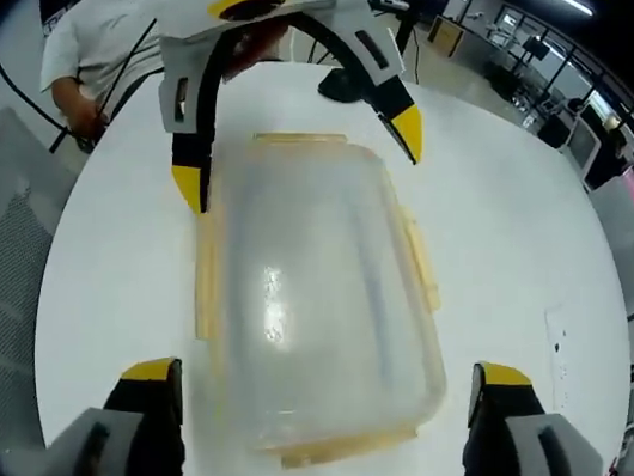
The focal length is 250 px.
**What's the range from the camera to the spot at column 375, row 374? No need to be exact. Answer in a sentence.**
Relative to the camera, the spot at column 375, row 374 sits at a depth of 0.14 m.

**I want the one farther from the camera, the spot at column 256, row 246 or the spot at column 258, row 450. Answer in a sentence.**
Of the spot at column 256, row 246 and the spot at column 258, row 450, the one farther from the camera is the spot at column 256, row 246.

**Tell me whether the spot at column 312, row 96 is closer to the camera than the spot at column 214, row 415.**
no

**Checking: how far is the spot at column 507, row 104 from my camera right now? No need to be exact. Answer in a sentence.**
From where the picture was taken, the spot at column 507, row 104 is about 2.35 m away.

**Checking: how far is the spot at column 218, row 425 from my camera right now? No need to be exact. Answer in a sentence.**
Measured from the camera, the spot at column 218, row 425 is 0.13 m away.

